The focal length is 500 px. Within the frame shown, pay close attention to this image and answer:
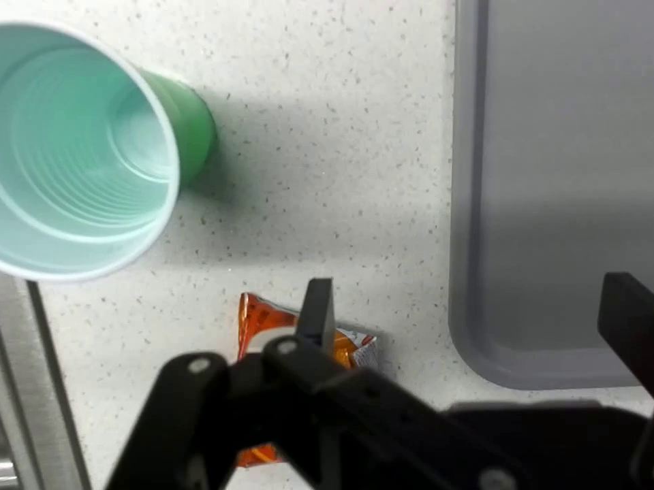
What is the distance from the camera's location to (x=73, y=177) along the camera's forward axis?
0.250 meters

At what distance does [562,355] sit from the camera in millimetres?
319

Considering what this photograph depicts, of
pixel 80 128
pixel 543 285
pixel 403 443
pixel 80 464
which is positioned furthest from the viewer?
pixel 80 464

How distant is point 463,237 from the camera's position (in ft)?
0.955

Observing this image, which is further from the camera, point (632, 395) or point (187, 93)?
point (632, 395)

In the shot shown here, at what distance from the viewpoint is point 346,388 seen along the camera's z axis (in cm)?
9.2

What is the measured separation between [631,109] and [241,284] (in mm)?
255

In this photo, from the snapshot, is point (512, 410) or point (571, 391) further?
point (571, 391)

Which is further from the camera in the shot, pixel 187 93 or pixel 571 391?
pixel 571 391

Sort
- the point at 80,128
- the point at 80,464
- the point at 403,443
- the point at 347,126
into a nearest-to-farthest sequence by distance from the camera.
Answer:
1. the point at 403,443
2. the point at 80,128
3. the point at 347,126
4. the point at 80,464

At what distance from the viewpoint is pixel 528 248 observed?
300 mm

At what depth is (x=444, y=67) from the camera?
0.273 m

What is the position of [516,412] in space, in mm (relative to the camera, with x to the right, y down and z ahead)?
(35, 31, 89)

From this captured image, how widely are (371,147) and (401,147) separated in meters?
0.018

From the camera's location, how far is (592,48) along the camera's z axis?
0.263 metres

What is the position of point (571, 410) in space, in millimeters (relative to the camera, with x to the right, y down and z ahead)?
(45, 31, 89)

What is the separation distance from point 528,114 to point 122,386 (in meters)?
0.310

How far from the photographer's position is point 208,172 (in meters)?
0.299

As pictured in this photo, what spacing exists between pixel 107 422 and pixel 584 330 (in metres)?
0.326

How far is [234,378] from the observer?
0.113m

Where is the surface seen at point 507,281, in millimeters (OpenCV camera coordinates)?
(114, 23, 307)

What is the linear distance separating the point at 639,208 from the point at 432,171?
0.427 feet

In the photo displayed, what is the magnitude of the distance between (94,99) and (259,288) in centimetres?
13.8
